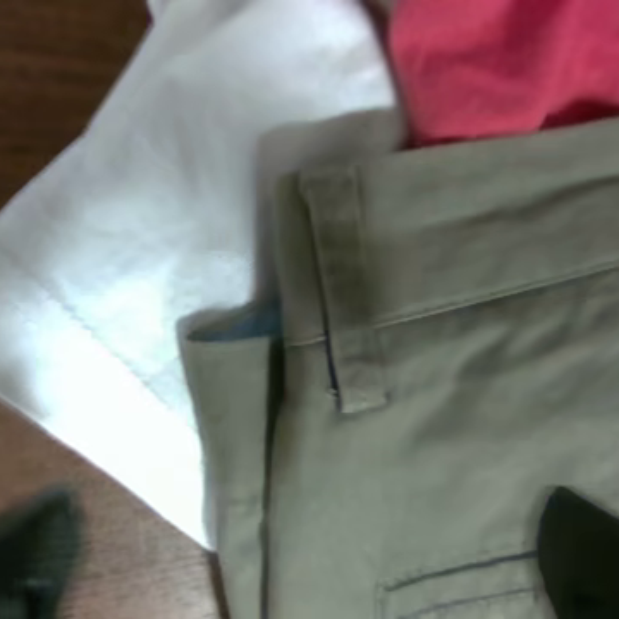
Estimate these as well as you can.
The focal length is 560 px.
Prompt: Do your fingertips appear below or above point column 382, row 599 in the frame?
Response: above

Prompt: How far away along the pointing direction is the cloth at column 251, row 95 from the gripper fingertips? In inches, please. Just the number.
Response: 2.1

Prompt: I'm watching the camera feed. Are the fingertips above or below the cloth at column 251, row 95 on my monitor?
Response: below

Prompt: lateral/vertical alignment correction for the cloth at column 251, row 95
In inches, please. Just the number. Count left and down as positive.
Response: (+0.5, -2.5)

